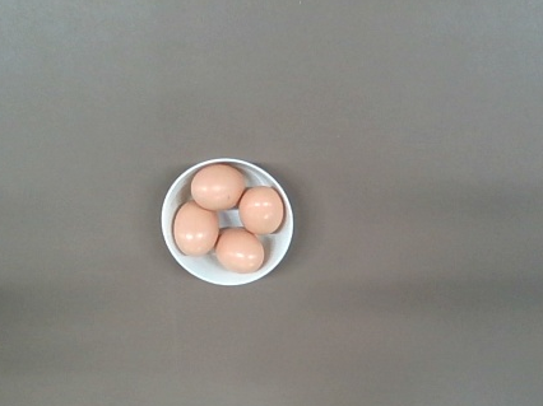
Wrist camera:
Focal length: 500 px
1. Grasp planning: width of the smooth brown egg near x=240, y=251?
44 mm
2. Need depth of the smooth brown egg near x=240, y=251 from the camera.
457 mm
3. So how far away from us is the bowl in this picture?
472 mm
